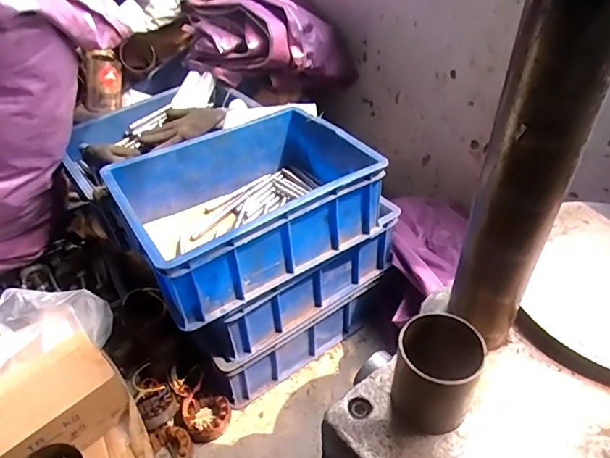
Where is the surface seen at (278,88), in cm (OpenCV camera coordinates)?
(-6.4, -33.8, 113.8)

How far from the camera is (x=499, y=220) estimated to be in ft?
1.277

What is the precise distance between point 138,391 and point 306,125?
0.586 m

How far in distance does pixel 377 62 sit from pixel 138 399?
956mm

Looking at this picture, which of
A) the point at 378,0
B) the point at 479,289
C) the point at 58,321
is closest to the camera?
the point at 479,289

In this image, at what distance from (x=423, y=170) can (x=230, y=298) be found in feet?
2.281

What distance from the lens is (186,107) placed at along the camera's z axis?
106.8 centimetres

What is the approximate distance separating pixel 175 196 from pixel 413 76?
0.638 meters

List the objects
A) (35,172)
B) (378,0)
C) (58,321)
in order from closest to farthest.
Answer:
(58,321), (35,172), (378,0)

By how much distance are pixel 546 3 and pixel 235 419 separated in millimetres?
828

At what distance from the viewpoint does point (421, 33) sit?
1.058 metres

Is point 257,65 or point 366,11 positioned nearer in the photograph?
point 257,65

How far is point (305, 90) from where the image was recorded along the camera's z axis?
50.98 inches

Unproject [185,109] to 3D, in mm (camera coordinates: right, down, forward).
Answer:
(-267, -269, 1058)

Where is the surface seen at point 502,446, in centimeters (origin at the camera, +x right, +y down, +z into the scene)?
(17.2, 18.9, 41.1)

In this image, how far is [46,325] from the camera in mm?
746

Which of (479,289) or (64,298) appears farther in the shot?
(64,298)

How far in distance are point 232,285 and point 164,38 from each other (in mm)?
881

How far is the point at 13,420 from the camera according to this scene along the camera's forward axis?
0.659 m

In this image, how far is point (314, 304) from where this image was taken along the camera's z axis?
2.913 ft

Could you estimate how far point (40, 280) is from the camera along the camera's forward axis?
104.4cm

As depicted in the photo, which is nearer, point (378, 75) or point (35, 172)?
point (35, 172)

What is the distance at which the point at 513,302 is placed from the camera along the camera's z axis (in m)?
0.439
